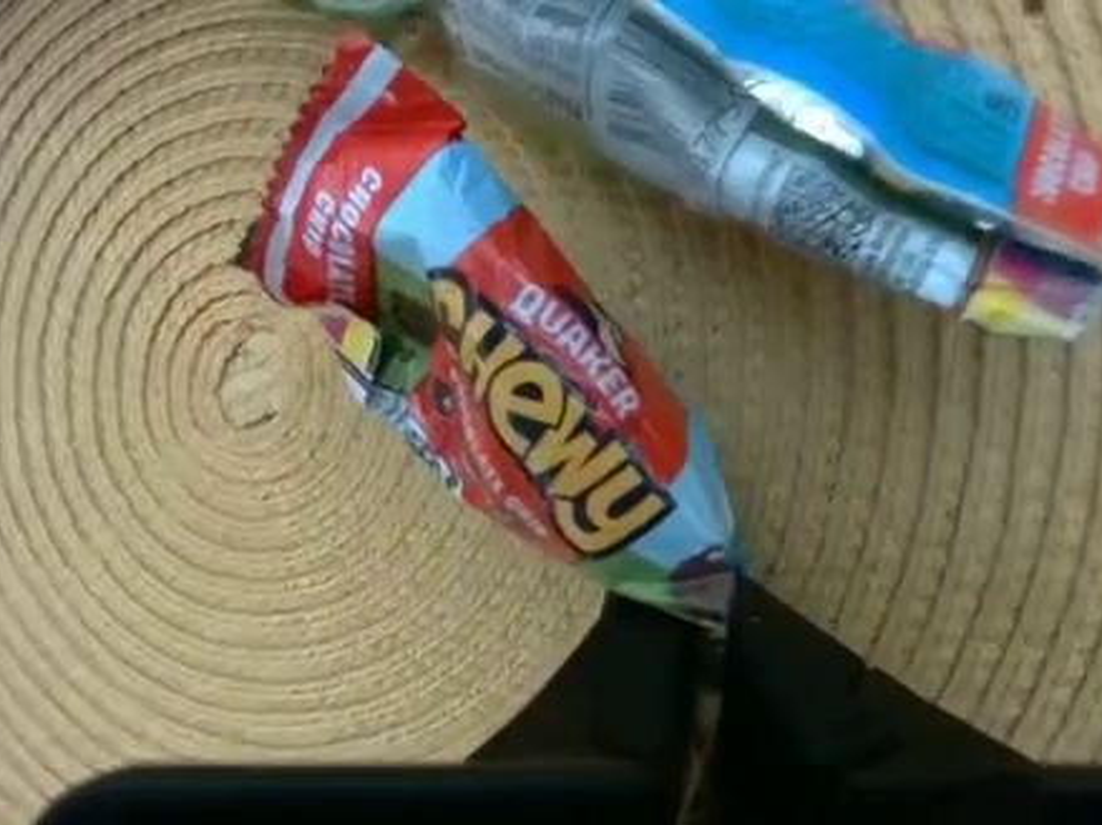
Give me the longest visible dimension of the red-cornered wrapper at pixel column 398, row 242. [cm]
close to 7 centimeters

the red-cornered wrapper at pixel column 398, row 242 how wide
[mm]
26 millimeters wide.

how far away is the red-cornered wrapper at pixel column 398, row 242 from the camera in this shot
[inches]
Depth: 3 inches.

